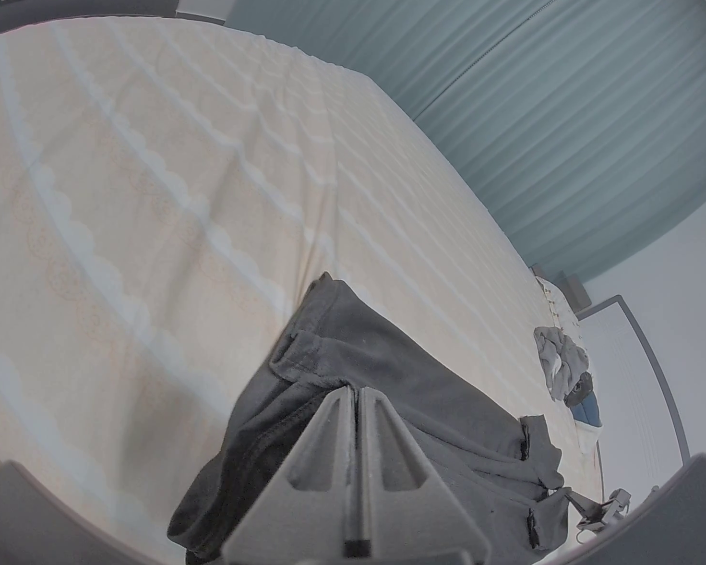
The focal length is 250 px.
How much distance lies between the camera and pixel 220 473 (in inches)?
3.68

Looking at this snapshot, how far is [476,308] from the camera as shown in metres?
0.41

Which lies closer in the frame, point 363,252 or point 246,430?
point 246,430

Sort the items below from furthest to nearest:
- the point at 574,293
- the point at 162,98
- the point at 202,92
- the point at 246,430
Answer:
the point at 574,293 > the point at 202,92 > the point at 162,98 > the point at 246,430

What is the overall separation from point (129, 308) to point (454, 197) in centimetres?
81.3

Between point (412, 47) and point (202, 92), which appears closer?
point (202, 92)

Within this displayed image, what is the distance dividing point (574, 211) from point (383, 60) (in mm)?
1537

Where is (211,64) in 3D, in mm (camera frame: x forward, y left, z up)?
(246, 202, 304)

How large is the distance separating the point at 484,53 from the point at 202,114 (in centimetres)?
157.9

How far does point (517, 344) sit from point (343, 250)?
18.97 inches

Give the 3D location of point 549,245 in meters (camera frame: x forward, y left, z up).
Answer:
(1.443, -1.375, 0.242)

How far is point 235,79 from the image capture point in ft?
0.87

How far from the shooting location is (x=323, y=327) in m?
0.17

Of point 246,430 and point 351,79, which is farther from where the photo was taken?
point 351,79

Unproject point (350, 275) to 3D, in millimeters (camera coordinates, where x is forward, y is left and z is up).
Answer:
(237, 2, 6)

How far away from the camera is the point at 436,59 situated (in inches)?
41.02

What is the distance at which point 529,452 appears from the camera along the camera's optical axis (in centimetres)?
28.9

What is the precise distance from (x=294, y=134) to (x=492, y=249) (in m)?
0.71

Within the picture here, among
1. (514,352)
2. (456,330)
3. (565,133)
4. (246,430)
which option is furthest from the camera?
(565,133)

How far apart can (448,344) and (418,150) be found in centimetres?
68.4

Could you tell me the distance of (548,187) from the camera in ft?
4.04

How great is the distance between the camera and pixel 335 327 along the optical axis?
17.4 centimetres

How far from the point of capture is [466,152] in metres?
1.31
